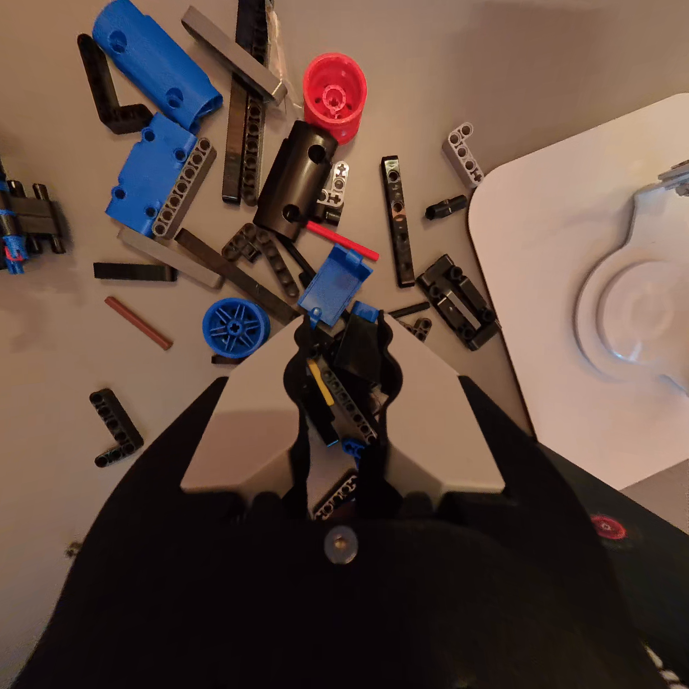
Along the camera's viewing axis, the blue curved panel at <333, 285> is 6.2 in out.
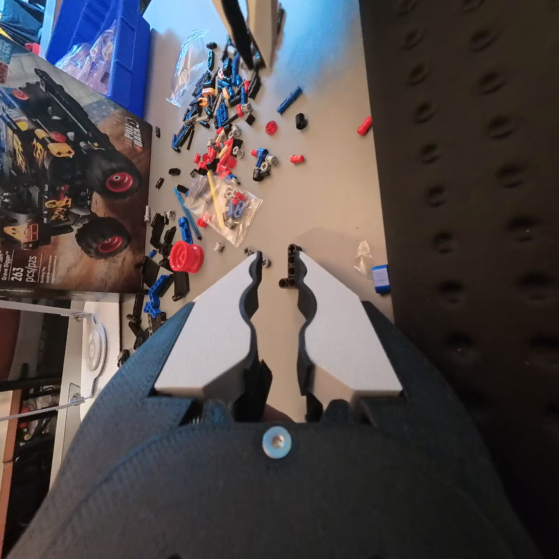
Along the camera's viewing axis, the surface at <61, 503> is 1.7 in out.
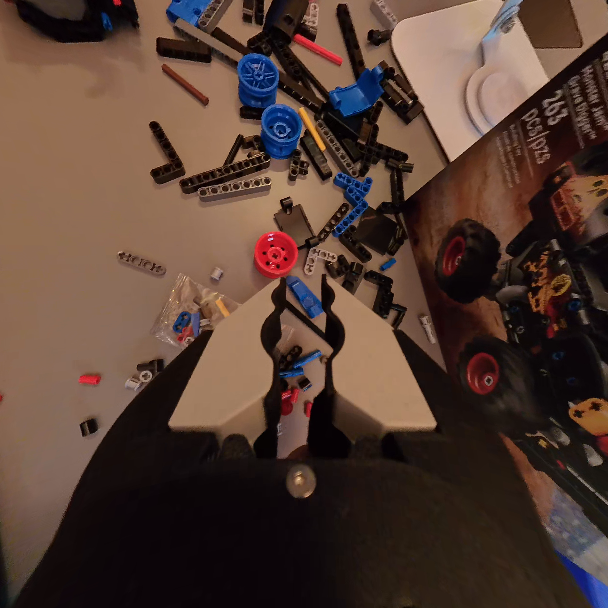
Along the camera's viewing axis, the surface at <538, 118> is 4.8 in out.
